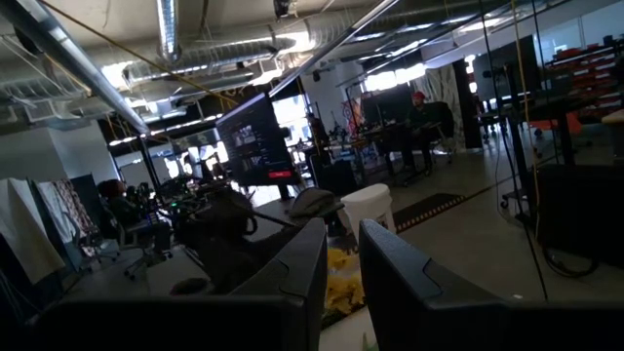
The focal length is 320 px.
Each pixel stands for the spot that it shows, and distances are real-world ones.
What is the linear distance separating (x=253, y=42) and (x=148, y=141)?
2.119 metres

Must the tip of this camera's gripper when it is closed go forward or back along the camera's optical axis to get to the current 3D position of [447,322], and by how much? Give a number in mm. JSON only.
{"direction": "back", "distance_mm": 60}

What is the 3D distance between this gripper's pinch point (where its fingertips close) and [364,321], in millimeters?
736

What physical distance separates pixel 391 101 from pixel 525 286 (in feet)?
11.307

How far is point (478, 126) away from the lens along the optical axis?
16.315 feet

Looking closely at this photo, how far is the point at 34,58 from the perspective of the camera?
10.960ft

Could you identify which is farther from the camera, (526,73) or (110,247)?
(110,247)

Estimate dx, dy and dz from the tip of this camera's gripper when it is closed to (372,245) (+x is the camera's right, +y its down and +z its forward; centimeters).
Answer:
(0.5, 0.0, -2.4)

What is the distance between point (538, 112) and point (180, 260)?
267.3cm

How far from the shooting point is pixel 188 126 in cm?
480.5

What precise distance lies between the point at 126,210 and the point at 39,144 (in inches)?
76.89

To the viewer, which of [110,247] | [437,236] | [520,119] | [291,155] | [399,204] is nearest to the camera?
[291,155]

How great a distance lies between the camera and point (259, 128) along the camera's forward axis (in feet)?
4.062

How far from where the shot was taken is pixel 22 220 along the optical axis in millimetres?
3556

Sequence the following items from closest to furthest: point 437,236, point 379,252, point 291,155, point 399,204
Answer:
point 379,252, point 291,155, point 437,236, point 399,204

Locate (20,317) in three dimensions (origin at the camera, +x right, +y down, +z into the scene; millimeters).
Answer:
(-3021, 1446, 3281)

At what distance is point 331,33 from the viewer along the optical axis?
4.492m

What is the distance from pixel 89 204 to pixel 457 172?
5335mm

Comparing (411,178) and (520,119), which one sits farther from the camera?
(411,178)

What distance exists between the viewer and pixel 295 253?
0.079 meters

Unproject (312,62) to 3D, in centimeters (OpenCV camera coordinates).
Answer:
(-2.3, -169.3, 474.1)

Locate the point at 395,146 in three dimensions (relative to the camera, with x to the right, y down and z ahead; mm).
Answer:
(1241, -463, 4887)

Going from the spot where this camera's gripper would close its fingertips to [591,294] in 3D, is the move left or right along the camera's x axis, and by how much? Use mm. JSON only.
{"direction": "right", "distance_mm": 1518}

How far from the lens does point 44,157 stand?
4.430 metres

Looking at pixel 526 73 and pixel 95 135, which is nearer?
pixel 526 73

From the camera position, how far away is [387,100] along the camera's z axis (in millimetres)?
4884

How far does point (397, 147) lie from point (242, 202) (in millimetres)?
4590
